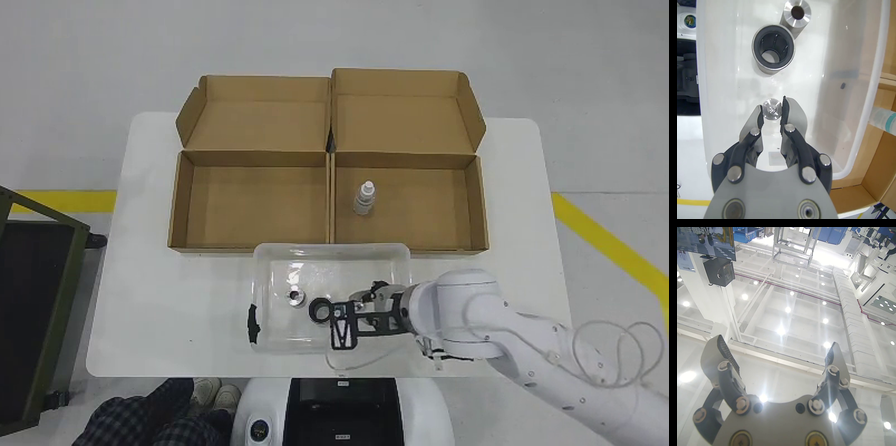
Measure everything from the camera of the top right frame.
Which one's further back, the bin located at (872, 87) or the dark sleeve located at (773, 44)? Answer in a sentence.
The more distant is the dark sleeve.

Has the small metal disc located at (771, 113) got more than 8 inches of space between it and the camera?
No.

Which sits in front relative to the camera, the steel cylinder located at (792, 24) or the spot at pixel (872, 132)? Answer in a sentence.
The nearer one is the steel cylinder located at (792, 24).

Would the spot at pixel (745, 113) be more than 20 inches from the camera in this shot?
No.

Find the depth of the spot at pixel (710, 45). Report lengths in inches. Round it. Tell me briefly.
Maybe 4 inches.

